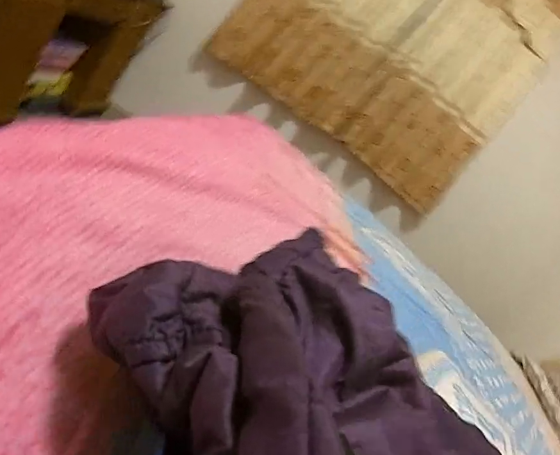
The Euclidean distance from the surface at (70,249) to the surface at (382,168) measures 197 cm.
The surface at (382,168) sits 201 cm from the camera.
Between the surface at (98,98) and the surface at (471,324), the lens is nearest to the surface at (471,324).
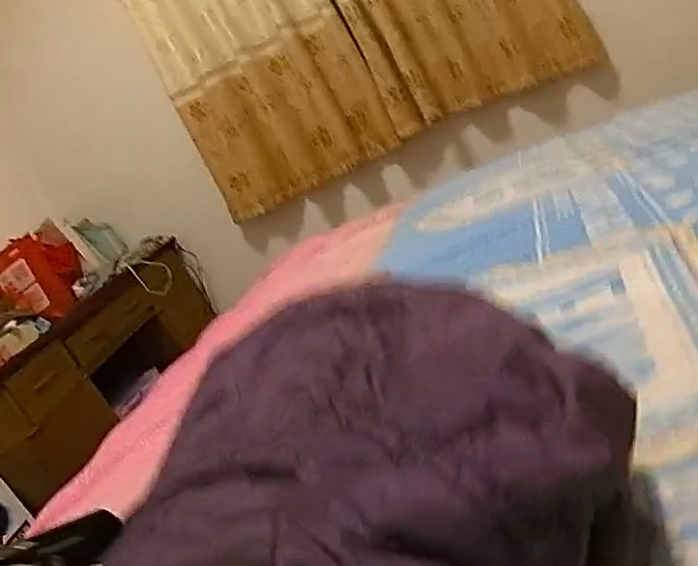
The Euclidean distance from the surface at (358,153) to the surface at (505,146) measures 51 cm.
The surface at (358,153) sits 209 cm from the camera.
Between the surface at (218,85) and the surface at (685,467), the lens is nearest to the surface at (685,467).
